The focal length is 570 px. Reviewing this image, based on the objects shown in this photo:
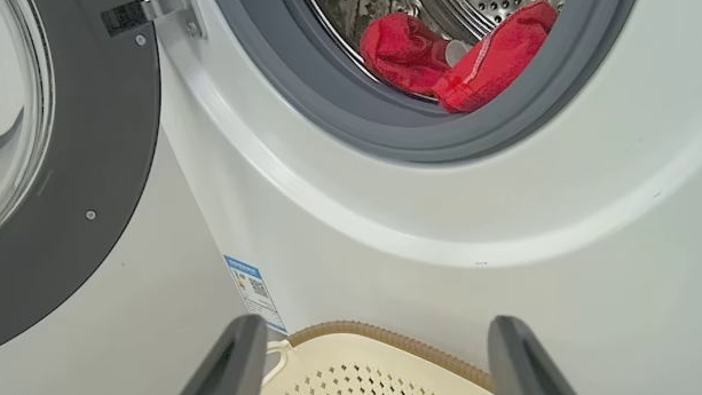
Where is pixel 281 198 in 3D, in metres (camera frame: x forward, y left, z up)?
(0.531, 0.067, -0.001)

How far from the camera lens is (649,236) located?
0.304m

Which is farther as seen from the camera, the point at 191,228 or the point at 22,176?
the point at 191,228

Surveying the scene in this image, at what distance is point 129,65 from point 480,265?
0.327 m

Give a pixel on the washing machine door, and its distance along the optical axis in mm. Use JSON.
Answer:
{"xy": [97, 206], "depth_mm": 499}

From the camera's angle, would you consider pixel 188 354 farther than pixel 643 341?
Yes

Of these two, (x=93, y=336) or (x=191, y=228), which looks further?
(x=191, y=228)

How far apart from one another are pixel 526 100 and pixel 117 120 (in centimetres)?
33.8

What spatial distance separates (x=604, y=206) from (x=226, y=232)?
44.0 cm

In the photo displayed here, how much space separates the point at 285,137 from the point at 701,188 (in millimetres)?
330

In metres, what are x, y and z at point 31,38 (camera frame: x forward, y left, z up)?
(0.422, 0.236, 0.117)

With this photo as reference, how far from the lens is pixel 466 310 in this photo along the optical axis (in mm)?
446

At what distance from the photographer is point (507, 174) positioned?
371 millimetres

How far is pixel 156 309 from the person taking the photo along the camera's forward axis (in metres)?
0.837

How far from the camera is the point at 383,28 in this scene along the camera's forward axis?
18.58 inches

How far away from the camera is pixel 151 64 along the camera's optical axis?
48.6cm

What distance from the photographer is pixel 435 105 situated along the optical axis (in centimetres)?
43.6

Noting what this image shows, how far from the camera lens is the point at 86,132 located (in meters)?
0.471
